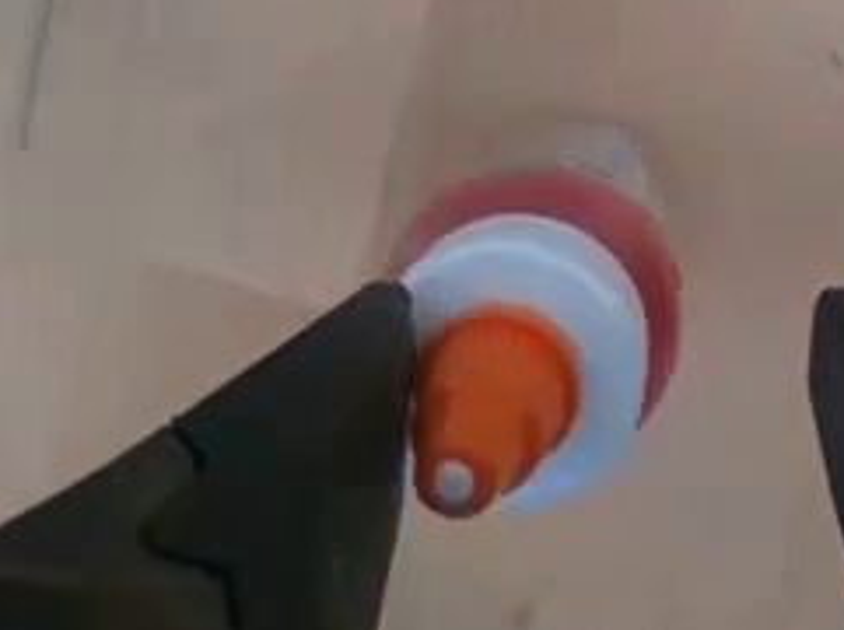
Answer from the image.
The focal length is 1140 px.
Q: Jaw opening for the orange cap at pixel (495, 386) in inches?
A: 0.6
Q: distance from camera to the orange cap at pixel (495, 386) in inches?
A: 3.7
